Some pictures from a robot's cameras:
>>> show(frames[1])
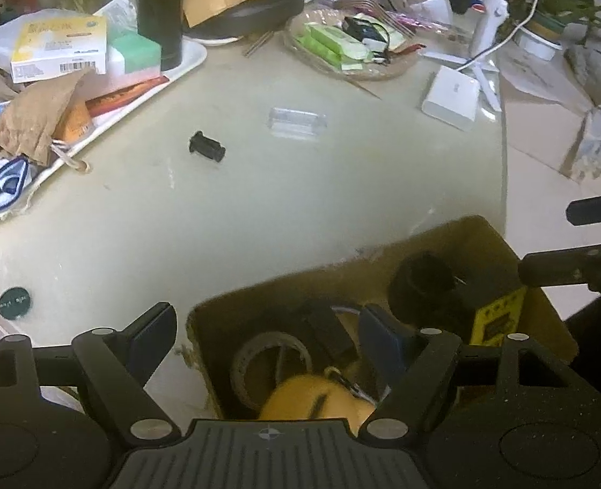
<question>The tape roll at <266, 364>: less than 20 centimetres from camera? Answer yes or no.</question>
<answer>No</answer>
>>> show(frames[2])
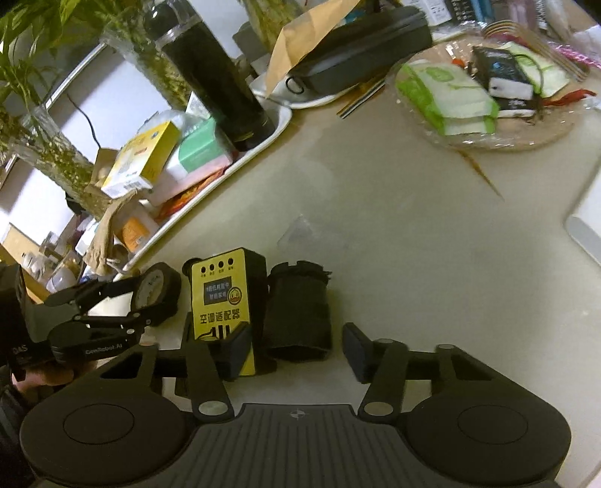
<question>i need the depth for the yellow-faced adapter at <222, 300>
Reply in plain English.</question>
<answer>Approximately 18.6 centimetres.</answer>
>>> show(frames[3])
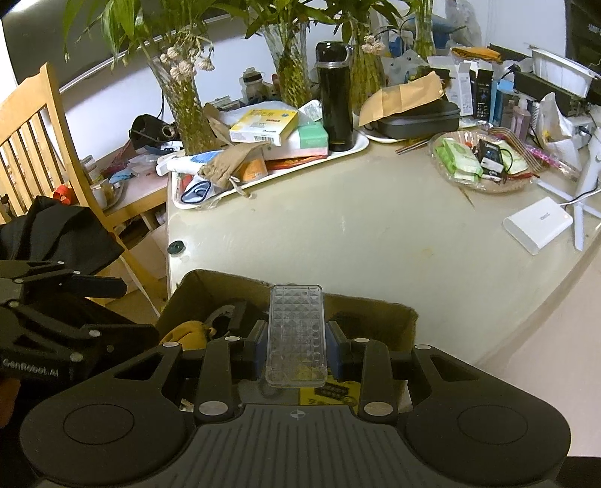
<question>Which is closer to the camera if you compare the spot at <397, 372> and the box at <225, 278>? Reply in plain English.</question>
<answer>The spot at <397, 372> is closest.</answer>
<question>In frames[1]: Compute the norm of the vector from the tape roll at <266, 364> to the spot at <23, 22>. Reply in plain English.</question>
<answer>I'd say 52.4 centimetres.</answer>
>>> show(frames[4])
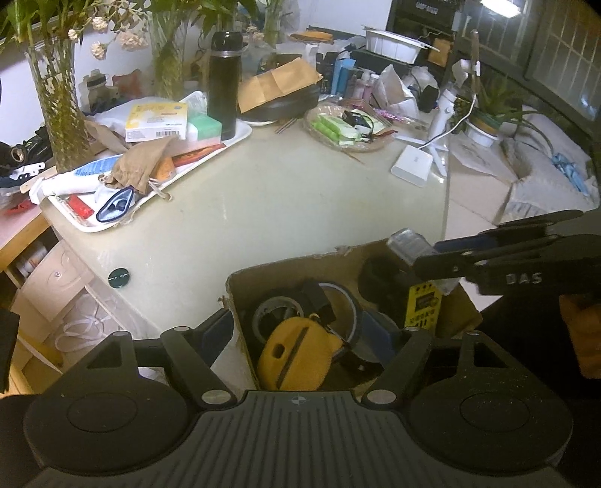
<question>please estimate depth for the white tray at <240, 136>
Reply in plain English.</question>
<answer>It's about 55.4 centimetres away.</answer>
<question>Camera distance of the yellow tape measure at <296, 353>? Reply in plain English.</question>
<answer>Somewhere near 19.8 centimetres.</answer>
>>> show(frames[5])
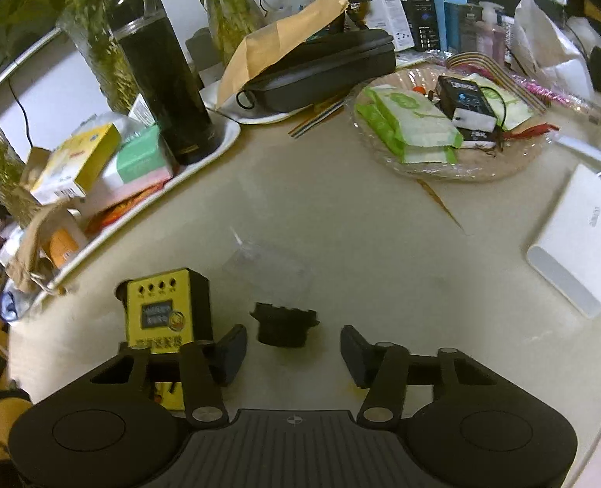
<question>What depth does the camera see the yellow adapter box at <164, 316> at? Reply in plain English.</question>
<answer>Somewhere near 15.7 centimetres.</answer>
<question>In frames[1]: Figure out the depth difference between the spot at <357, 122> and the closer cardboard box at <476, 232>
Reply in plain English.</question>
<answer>It's 18.7 centimetres deeper.</answer>
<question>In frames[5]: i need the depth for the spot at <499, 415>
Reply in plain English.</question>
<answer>Estimated at 4.6 centimetres.</answer>
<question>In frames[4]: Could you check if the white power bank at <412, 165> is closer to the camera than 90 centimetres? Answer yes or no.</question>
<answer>Yes</answer>
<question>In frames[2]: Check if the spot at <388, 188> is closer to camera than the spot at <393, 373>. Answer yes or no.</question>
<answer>No</answer>
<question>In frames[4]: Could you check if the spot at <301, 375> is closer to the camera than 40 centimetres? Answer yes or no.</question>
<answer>Yes</answer>
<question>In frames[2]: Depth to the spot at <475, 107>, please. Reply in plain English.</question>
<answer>17.0 centimetres.</answer>
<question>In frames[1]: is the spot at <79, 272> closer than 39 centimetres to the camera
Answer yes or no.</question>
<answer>Yes</answer>
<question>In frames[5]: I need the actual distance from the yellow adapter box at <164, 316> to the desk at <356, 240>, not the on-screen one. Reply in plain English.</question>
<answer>approx 14.5 centimetres</answer>
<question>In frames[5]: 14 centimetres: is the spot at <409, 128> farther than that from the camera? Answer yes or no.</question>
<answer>Yes</answer>
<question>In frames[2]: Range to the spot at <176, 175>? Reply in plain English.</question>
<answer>Roughly 33.4 centimetres.</answer>
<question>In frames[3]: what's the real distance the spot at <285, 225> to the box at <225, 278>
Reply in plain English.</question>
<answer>roughly 18.2 centimetres</answer>
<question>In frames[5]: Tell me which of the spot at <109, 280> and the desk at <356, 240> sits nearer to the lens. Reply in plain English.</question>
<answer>The desk at <356, 240>.</answer>
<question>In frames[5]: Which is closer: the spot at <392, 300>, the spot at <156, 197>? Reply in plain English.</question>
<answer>The spot at <392, 300> is closer to the camera.</answer>
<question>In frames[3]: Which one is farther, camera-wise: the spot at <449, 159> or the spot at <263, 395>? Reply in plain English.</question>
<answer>The spot at <449, 159>, I'd say.</answer>
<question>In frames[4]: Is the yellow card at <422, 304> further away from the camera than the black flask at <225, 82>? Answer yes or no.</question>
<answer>No</answer>
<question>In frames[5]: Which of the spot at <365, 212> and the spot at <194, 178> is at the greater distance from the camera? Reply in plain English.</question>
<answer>Farther: the spot at <194, 178></answer>
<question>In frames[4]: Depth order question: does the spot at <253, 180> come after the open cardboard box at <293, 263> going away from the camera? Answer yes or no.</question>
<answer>Yes</answer>
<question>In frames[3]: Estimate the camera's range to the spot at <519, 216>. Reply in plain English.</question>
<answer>About 34.3 centimetres from the camera.</answer>
